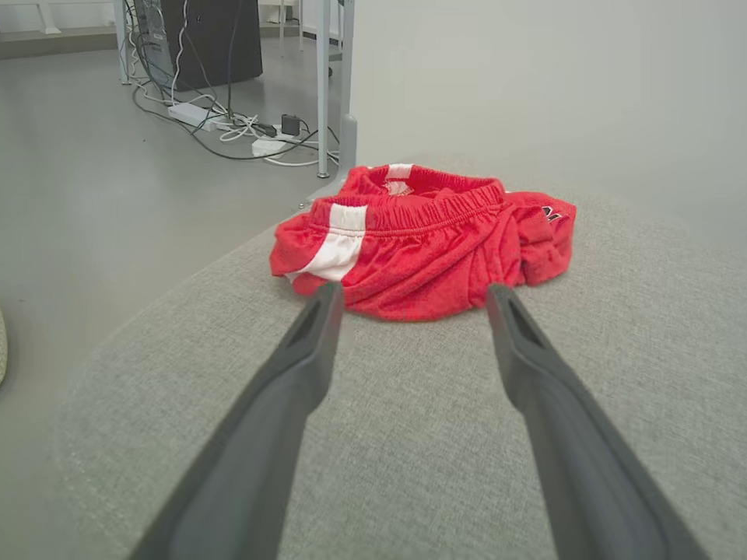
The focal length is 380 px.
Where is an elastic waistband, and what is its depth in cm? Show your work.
Pixel: (398, 215)
Opposite edges: (310, 221), (504, 202)
Apparent span = √((504 − 310)² + (221 − 202)²) = 195 px
Real span ≈ 12.5 cm
Distance from the camera = focal length × real span / apparent span = 380 × 12.5 / 195 = 24.4 cm
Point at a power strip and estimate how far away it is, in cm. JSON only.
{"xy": [184, 111], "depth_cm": 140.4}
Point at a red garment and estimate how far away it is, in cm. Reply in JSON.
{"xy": [422, 234], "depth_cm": 22.9}
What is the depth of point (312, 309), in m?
0.094
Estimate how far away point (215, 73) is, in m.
1.619
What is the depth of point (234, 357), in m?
0.196
